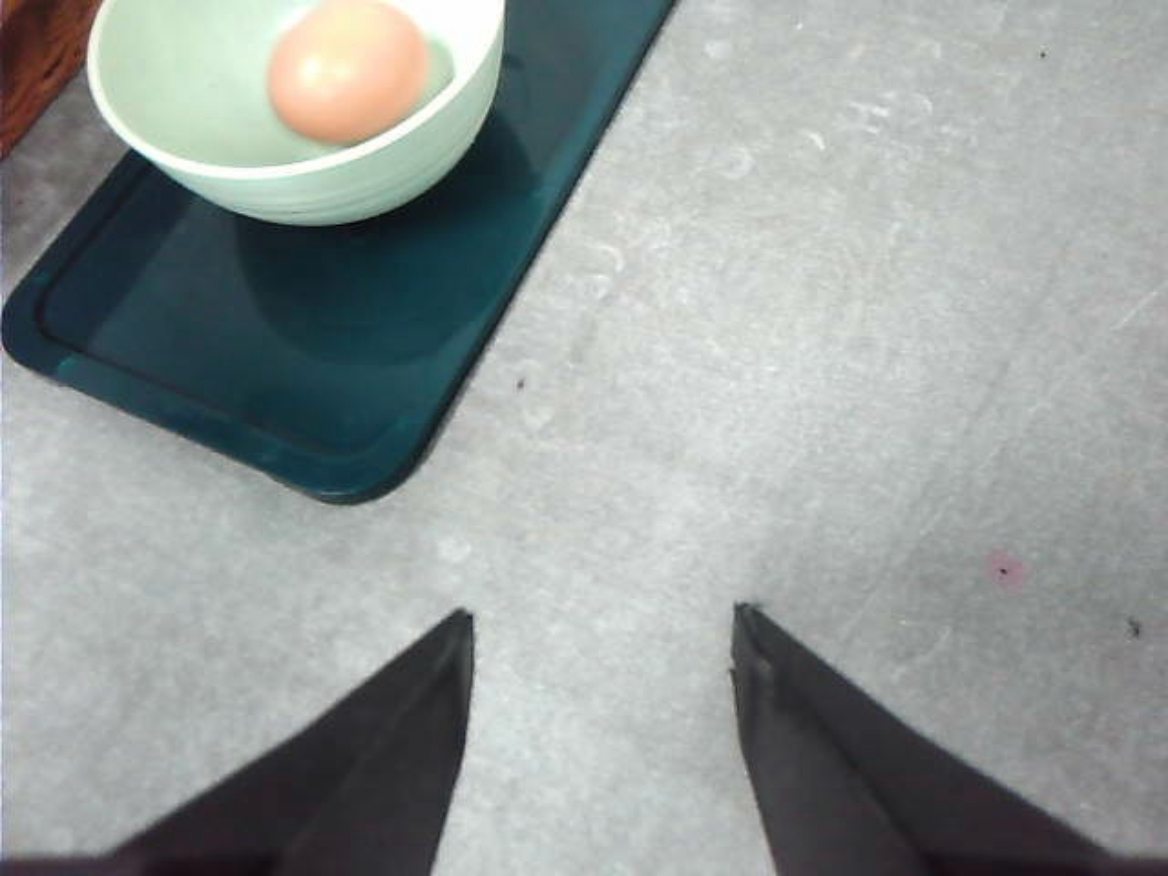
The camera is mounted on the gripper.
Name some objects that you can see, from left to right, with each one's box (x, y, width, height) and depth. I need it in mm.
- dark green tray: [4, 0, 669, 502], 277 mm
- light green bowl: [88, 0, 418, 224], 283 mm
- brown egg: [268, 0, 161, 144], 276 mm

